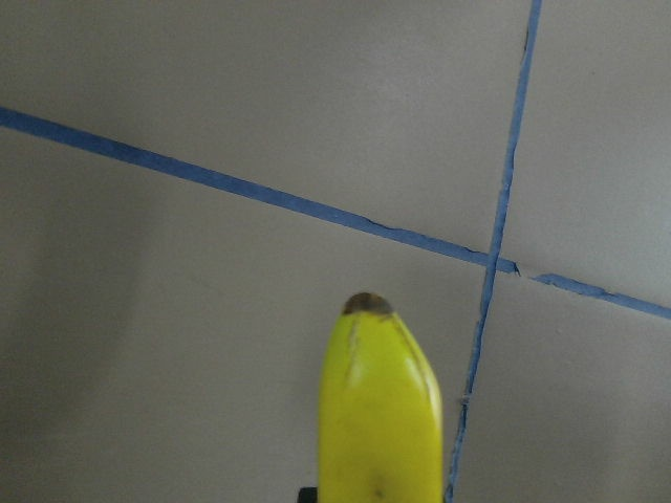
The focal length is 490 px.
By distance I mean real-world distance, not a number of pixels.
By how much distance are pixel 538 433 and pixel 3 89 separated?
437mm

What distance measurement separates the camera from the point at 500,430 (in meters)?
0.382

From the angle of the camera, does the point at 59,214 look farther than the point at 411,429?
Yes

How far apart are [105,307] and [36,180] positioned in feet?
0.256

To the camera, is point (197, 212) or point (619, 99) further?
point (619, 99)

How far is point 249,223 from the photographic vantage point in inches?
12.11

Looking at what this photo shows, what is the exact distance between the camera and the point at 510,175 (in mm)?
386

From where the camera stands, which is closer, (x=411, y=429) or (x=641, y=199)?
(x=411, y=429)

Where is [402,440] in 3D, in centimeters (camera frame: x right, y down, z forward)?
(1.5, 4.4, 11.4)

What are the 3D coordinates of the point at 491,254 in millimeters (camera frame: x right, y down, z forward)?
(120, 0, 379)

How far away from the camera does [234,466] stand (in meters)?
0.304

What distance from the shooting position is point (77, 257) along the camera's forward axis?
0.890 feet

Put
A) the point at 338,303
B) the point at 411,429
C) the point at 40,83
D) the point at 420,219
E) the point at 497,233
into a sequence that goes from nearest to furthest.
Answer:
the point at 411,429 → the point at 40,83 → the point at 338,303 → the point at 420,219 → the point at 497,233

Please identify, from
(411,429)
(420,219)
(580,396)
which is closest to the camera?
(411,429)

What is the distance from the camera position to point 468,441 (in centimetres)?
37.0

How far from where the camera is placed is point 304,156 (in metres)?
0.321

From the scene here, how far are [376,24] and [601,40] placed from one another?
0.222 m

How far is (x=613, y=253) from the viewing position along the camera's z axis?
1.413 ft

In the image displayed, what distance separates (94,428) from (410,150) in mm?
268

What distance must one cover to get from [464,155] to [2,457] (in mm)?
349

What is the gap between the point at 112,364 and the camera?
0.278m

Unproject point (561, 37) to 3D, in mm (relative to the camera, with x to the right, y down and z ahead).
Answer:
(189, -182, 408)

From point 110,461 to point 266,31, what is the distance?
27.6cm
